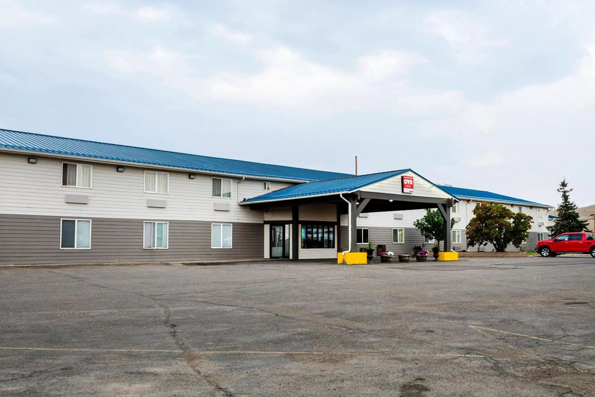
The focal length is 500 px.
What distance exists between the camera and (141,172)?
24.2 metres

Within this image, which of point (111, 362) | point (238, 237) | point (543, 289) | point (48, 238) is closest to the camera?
point (111, 362)

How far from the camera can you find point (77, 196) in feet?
72.3

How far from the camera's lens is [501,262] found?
2545 centimetres

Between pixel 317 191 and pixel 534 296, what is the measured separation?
14188 millimetres

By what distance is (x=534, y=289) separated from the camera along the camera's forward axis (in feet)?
41.4

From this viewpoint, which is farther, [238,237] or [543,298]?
[238,237]

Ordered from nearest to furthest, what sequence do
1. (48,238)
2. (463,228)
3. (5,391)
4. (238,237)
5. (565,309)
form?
(5,391) → (565,309) → (48,238) → (238,237) → (463,228)

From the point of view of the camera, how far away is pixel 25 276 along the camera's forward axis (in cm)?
1575

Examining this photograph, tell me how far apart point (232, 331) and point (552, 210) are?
58480 mm

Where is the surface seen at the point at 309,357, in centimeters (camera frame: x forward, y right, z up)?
(574, 14, -182)

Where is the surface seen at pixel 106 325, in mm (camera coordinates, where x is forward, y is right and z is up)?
(7688, -2935, -1945)

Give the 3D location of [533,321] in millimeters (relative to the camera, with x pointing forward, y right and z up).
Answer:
(8055, 3796, -1982)

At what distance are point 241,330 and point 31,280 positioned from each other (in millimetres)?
9739

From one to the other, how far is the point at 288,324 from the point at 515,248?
137ft

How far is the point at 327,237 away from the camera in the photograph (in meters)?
31.1

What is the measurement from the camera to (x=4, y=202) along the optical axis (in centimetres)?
2039

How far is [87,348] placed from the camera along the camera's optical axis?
6160mm

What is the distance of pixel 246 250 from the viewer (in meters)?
27.7

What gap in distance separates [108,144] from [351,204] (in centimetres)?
1363

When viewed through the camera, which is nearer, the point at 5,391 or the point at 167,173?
the point at 5,391

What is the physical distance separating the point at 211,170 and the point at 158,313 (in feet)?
58.7

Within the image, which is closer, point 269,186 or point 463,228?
point 269,186
